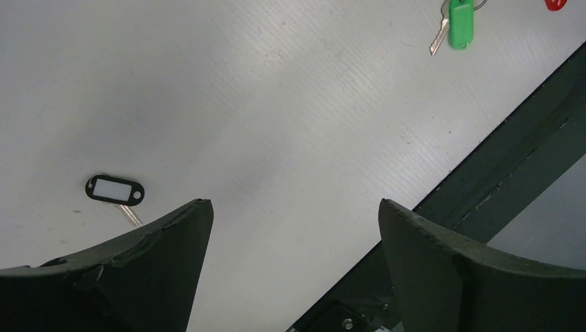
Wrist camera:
Query: The green tag: nearer than 7 inches to the end effector's fingertips?
a. No b. Yes
Result: a
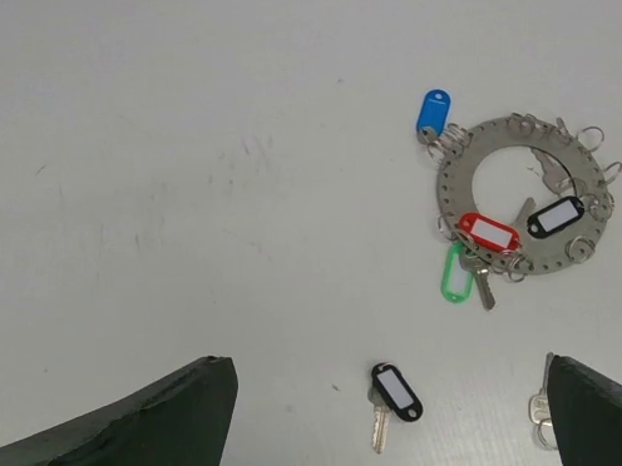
Query: The silver key near (x=384, y=412): nearer than 14 inches to the end effector's fingertips?
a. No b. Yes
Result: b
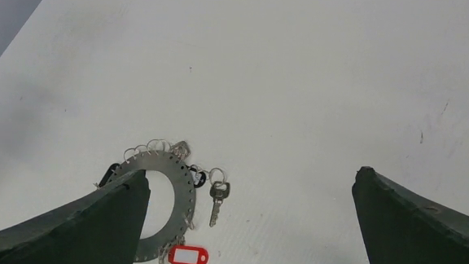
Query: The small key near (x=218, y=192): nearer than 7 inches to the end effector's fingertips?
a. No b. Yes
Result: a
